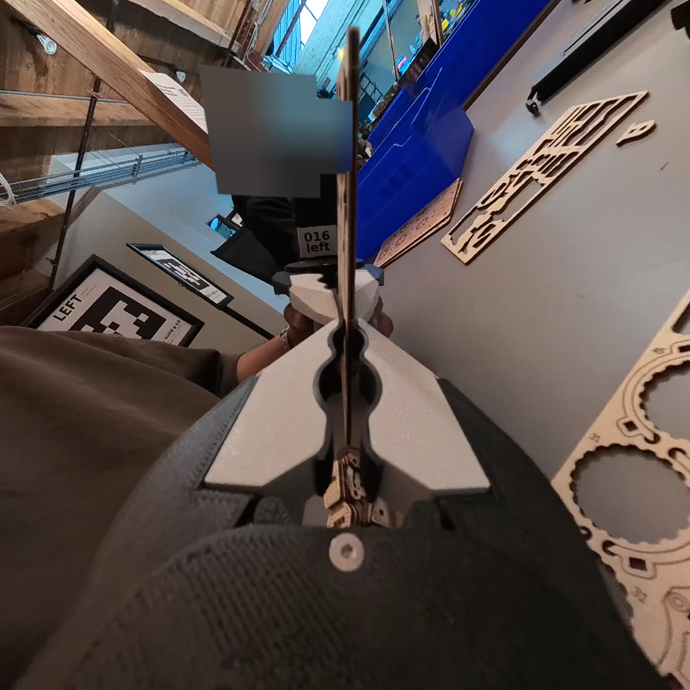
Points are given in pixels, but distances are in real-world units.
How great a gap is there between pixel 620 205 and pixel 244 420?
0.244 m

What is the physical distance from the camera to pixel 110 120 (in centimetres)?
353.6

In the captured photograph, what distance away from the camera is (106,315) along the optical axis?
0.784 meters

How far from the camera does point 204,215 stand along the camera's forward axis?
15.515 feet

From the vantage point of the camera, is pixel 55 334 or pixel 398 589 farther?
pixel 55 334

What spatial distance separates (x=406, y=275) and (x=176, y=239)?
14.712 feet

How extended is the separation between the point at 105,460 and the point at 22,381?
0.108 meters

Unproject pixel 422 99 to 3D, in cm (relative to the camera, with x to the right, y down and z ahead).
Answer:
(13.5, -42.9, 51.9)

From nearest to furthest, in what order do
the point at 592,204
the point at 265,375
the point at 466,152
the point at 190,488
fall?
the point at 190,488 → the point at 265,375 → the point at 592,204 → the point at 466,152

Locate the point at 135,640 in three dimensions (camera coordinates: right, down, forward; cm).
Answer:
(-2.9, 4.0, 4.1)

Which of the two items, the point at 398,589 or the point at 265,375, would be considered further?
the point at 265,375

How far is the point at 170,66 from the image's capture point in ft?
13.433

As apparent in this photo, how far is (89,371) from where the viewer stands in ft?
1.055

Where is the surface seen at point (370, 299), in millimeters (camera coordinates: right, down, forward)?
(16, -28, 184)

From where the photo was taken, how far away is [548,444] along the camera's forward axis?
137mm

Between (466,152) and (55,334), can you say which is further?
(466,152)

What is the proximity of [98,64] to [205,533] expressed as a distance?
245.3 centimetres

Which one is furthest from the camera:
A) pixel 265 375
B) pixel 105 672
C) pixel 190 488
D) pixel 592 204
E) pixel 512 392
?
pixel 592 204

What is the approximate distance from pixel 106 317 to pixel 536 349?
3.124ft

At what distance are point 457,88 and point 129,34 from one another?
4587 millimetres

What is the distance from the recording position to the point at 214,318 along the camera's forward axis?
4072 millimetres

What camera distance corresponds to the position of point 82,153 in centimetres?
327.9

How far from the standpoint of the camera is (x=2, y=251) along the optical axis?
3492mm
